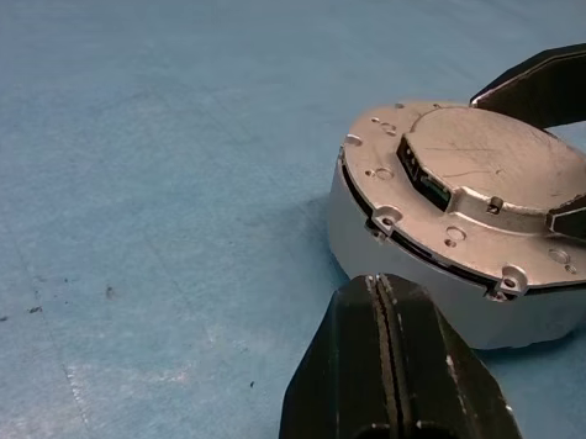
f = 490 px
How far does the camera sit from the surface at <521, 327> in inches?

5.0 inches

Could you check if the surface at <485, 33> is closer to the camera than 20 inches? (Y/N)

Y

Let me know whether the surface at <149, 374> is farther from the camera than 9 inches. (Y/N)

N

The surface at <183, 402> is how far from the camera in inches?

4.7 inches

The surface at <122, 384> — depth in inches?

4.7 inches

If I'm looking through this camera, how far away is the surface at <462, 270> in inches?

4.7 inches

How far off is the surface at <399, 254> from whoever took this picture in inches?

4.9 inches

